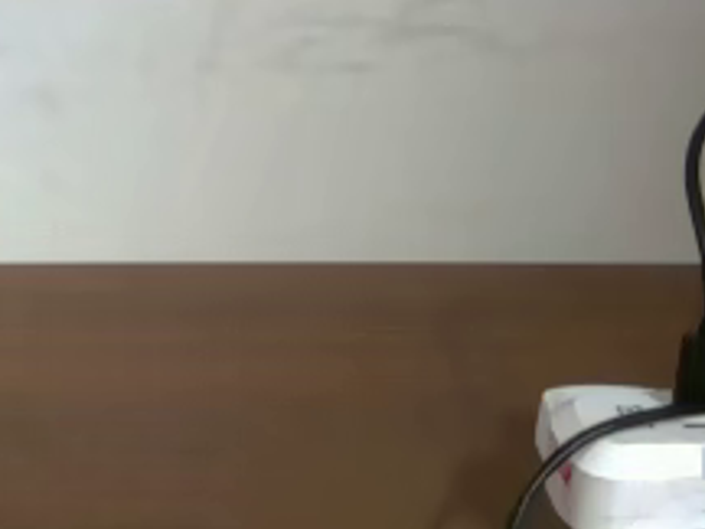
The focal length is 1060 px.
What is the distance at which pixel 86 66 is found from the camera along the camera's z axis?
0.576 m

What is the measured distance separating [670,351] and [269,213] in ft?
0.744

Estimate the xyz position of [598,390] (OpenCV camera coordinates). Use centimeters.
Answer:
(9.7, 5.2, 44.4)

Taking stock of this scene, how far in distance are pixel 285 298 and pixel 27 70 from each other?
0.188 meters

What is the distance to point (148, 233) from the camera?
61.7 centimetres

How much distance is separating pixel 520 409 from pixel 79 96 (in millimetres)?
289

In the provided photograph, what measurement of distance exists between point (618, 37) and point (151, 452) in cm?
34.0

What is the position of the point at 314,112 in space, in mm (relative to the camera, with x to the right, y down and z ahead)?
(-23, -82, 602)

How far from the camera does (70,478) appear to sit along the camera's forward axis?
0.416 metres

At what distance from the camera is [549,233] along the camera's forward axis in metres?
0.648

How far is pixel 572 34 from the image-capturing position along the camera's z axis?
604 mm

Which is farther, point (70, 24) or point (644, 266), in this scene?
point (644, 266)

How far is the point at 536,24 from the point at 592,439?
0.296 metres

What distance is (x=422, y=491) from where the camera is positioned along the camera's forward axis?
42.7 centimetres

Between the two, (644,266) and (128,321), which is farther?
(644,266)

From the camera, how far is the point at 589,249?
2.149 feet

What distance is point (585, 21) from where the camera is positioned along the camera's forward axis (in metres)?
0.601

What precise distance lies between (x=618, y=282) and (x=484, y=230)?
80mm

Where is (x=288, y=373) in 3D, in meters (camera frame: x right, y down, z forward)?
(-0.032, 0.053, 0.509)

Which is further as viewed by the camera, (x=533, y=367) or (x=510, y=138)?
(x=510, y=138)

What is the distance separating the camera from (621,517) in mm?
365
